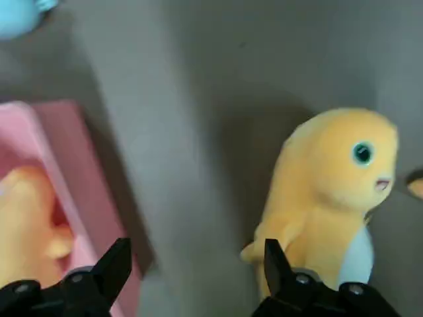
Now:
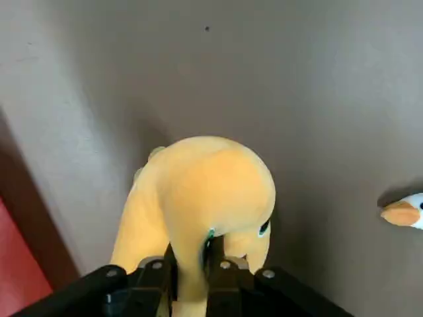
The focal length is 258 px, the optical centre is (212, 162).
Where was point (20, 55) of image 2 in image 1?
[117, 73]
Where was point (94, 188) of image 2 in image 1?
[160, 167]
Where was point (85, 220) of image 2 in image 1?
[152, 193]
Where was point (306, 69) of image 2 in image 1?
[320, 69]
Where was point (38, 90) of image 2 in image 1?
[126, 96]
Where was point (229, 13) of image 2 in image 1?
[257, 33]
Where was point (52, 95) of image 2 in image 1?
[135, 99]
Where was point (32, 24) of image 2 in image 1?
[126, 53]
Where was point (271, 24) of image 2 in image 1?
[290, 38]
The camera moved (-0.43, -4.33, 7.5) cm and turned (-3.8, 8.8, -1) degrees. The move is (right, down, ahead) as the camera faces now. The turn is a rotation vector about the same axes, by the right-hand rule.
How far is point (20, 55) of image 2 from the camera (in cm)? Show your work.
Same point in image 1: (117, 73)
Lens distortion: small
With the camera's turn undone = (117, 73) rotated by (3.8, -8.8, 1) degrees = (67, 44)
Disparity in x = 67 − 20 = 47 px
Pixels from centre = 67 − 212 = -145 px
Depth = (focal length × move right − pixels from centre × move ahead) / disparity = (258 × (-0.43) − (-145) × 7.5) / 47 = (-110.94 − (-1087.5)) / 47 = 976.56 / 47 = 20.8 cm
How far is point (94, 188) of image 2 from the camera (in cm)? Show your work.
Same point in image 1: (160, 167)
Lens distortion: small
With the camera's turn undone = (160, 167) rotated by (3.8, -8.8, 1) degrees = (117, 148)
Disparity in y = 148 − 188 = -40 px
Pixels from centre = 148 − 162 = -14 px
Depth = (focal length × move down − pixels from centre × move ahead) / disparity = (258 × (-4.33) − (-14) × 7.5) / (-40) = (-1117.14 − (-105)) / (-40) = -1012.14 / (-40) = 25.3 cm
